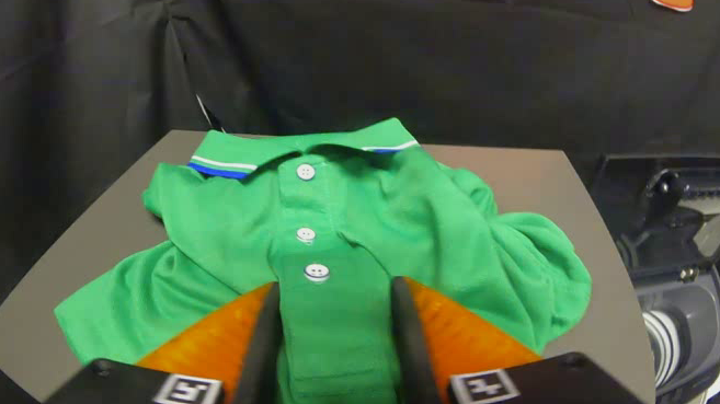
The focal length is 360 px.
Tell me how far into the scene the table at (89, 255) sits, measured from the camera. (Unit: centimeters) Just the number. 18.4
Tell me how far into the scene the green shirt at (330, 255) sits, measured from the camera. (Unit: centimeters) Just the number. 16.9
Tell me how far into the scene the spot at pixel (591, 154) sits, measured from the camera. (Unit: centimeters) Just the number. 83.0
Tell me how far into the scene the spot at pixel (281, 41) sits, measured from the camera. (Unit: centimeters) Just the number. 77.2
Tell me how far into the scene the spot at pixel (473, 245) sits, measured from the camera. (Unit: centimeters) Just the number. 17.0
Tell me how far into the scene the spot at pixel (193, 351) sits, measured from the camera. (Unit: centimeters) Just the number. 9.7
